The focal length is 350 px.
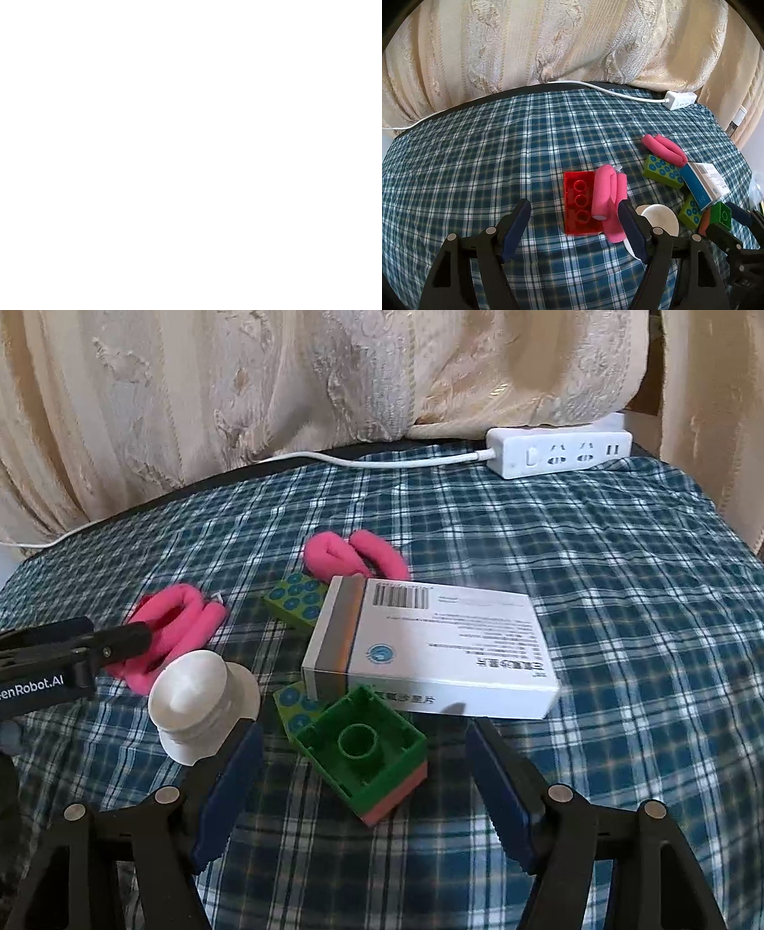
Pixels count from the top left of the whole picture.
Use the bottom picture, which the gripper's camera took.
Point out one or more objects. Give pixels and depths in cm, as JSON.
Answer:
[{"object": "white medicine box", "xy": [434, 645], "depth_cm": 14.0}, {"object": "white power strip", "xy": [559, 459], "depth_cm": 29.4}]

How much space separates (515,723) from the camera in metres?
0.143

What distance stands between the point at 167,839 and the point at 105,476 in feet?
1.889

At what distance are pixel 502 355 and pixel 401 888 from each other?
1.498 ft

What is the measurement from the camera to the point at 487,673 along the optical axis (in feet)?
0.425

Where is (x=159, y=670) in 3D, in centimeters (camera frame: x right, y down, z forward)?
(-12.9, 2.9, 17.6)

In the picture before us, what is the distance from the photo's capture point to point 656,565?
0.197 m

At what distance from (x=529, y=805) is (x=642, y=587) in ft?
0.627

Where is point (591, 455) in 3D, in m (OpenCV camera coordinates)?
(0.223, -0.175, 0.296)

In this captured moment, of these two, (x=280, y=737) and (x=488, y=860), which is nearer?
(x=488, y=860)

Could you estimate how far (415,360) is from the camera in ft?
0.891

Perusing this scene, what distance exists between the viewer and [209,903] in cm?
10.0

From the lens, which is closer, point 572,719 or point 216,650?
point 572,719

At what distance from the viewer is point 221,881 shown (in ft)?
0.354

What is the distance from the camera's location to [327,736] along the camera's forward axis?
115 mm

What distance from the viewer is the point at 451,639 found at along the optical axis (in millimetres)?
143

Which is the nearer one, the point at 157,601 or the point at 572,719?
the point at 572,719

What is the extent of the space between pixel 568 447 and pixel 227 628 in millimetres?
345
